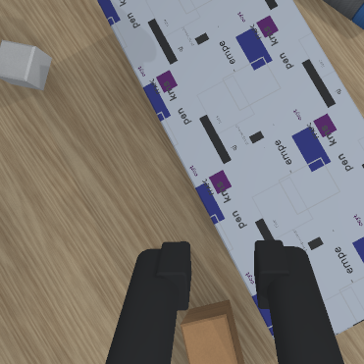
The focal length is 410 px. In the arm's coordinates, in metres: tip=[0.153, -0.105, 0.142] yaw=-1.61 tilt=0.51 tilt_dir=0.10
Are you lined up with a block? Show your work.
Block: pixel (215, 350)
Where the gripper would land: (234, 238)
Gap right in the picture ≈ -0.012 m
Gap up in the picture ≈ -0.059 m
Picture right, in the arm's axes = (cos(yaw), sin(yaw)) = (cos(-1.61), sin(-1.61)) = (-0.039, -0.999)
Picture up, in the arm's axes = (-sin(yaw), cos(yaw)) = (0.999, -0.039)
Move = gap right * picture right + gap up * picture up = -0.012 * (-0.039, -0.999) + (-0.059) * (0.999, -0.039) = (-0.058, 0.014) m
Goal = tip + move = (0.153, -0.105) + (-0.058, 0.014) = (0.095, -0.091) m
Distance to move = sqrt((-0.058)^2 + 0.014^2) = 0.060 m
Lined up (within 0.02 m)? 0.060 >= 0.02, so no
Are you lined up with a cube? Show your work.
Cube: pixel (22, 65)
Where the gripper would land: (234, 238)
Gap right in the picture ≈ -0.128 m
Gap up in the picture ≈ 0.102 m
Picture right, in the arm's axes = (cos(yaw), sin(yaw)) = (cos(-1.61), sin(-1.61)) = (-0.039, -0.999)
Picture up, in the arm's axes = (-sin(yaw), cos(yaw)) = (0.999, -0.039)
Move = gap right * picture right + gap up * picture up = -0.128 * (-0.039, -0.999) + 0.102 * (0.999, -0.039) = (0.107, 0.124) m
Goal = tip + move = (0.153, -0.105) + (0.107, 0.124) = (0.260, 0.019) m
Distance to move = sqrt(0.107^2 + 0.124^2) = 0.164 m
Lined up (within 0.02 m)? 0.164 >= 0.02, so no
